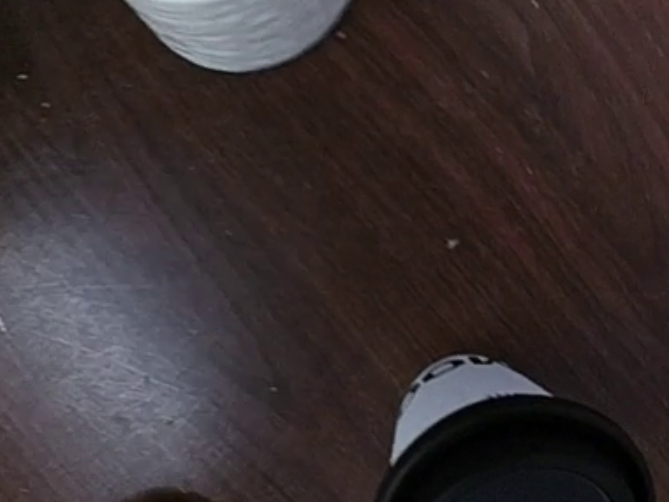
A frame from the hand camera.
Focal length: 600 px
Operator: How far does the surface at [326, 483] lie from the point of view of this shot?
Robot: 27.6 cm
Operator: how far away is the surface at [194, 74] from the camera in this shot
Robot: 26.5 cm
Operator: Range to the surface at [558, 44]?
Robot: 25.3 cm
